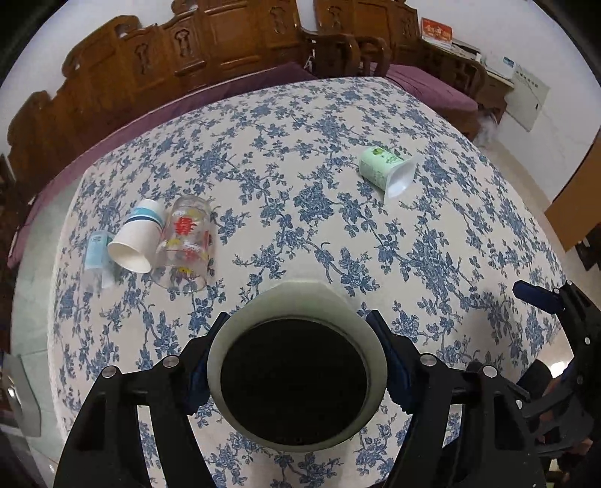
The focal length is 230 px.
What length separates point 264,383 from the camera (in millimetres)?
74

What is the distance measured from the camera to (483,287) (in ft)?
0.754

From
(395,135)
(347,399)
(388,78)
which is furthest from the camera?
(388,78)

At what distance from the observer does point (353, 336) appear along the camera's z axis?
0.075 m

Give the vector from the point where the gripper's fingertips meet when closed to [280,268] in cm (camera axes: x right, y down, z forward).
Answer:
(-2.2, -2.0, 12.9)

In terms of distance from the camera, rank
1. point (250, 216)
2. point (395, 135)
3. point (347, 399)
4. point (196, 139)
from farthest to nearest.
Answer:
point (196, 139) > point (395, 135) > point (250, 216) > point (347, 399)

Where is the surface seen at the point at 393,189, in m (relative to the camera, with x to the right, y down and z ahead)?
(0.126, -0.089, 0.288)

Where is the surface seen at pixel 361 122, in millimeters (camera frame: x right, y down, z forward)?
(123, -270, 401)

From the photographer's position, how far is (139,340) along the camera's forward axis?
0.727ft

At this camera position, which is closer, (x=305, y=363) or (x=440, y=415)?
(x=440, y=415)

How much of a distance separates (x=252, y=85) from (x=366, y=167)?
84.3cm

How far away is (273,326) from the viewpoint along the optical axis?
3.00 inches

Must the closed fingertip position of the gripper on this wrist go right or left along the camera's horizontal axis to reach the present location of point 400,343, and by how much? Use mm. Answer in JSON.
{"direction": "right", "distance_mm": 41}

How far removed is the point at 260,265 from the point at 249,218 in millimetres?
72

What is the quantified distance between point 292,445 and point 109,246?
11.56 inches

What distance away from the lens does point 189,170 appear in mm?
357

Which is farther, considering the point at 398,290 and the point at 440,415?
the point at 398,290

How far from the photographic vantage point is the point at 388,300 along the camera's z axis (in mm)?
235

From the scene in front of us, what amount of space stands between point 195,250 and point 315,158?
0.767 ft

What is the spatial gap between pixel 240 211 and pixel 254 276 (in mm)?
100

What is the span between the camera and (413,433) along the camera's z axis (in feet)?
0.137

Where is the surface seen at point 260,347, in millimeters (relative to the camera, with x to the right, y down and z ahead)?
(-14, 32, 76)

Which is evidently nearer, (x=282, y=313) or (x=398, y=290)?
(x=282, y=313)

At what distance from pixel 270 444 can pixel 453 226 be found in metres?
0.329

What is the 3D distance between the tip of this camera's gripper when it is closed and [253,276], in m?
0.137

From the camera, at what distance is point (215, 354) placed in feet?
0.248

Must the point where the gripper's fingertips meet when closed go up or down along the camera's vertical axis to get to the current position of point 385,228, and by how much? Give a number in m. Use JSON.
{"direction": "up", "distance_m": 0.069}
